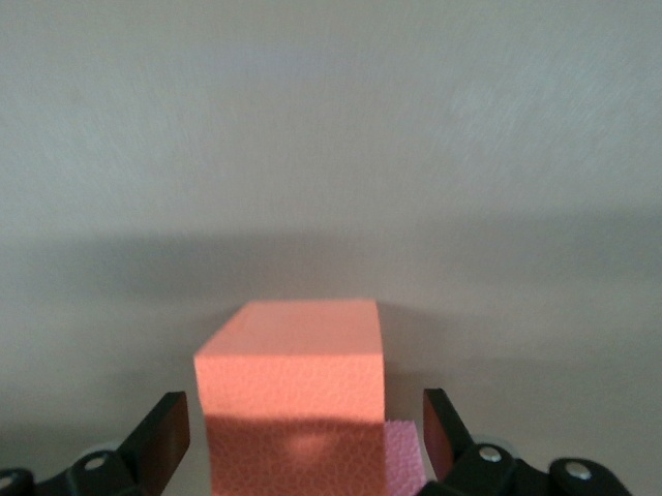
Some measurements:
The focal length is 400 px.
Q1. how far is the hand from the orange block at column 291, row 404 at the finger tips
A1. 0.041 meters

